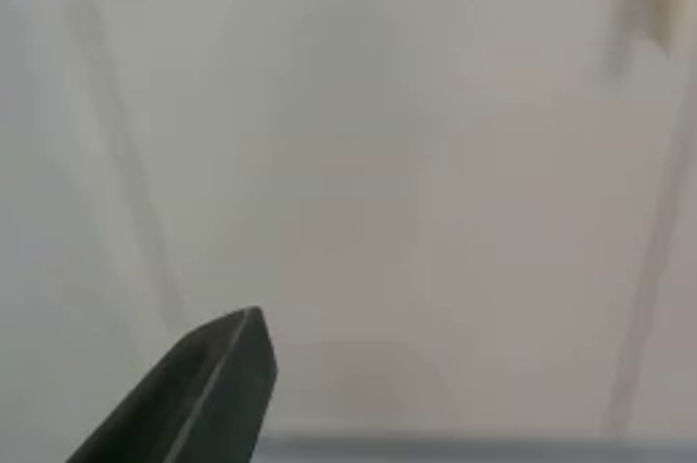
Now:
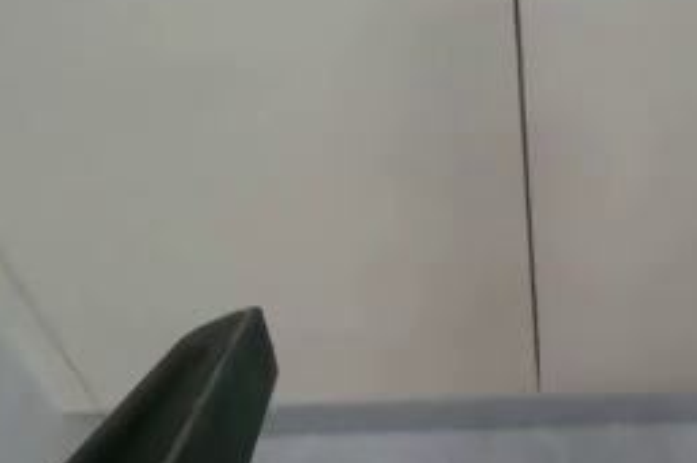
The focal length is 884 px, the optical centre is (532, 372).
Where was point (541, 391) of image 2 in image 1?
[621, 431]
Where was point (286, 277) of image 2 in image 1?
[433, 326]
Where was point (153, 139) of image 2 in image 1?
[362, 203]
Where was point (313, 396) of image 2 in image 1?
[416, 427]
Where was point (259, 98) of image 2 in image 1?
[470, 183]
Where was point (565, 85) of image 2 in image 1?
out of view
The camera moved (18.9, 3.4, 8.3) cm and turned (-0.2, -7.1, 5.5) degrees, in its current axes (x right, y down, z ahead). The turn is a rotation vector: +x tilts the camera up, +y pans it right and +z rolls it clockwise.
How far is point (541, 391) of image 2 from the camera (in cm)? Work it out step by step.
In image 1: (621, 431)
Lens distortion: small
Corrected for the turn = (621, 431) rotated by (0.2, 7.1, -5.5) degrees = (739, 415)
Disparity in x = 739 - 541 = 198 px
Pixels from centre = 739 - 532 = 207 px
Depth = (focal length * move right - pixels from centre * move ahead) / disparity = (884 * 18.9 - 207 * 8.3) / 198 = (16707.6 - 1718.1) / 198 = 14989.5 / 198 = 75.7 cm
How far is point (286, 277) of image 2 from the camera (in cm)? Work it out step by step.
In image 1: (433, 326)
Lens distortion: small
Corrected for the turn = (433, 326) rotated by (0.2, 7.1, -5.5) degrees = (539, 328)
Disparity in x = 539 - 286 = 253 px
Pixels from centre = 539 - 532 = 7 px
Depth = (focal length * move right - pixels from centre * move ahead) / disparity = (884 * 18.9 - 7 * 8.3) / 253 = (16707.6 - 58.1) / 253 = 16649.5 / 253 = 65.8 cm
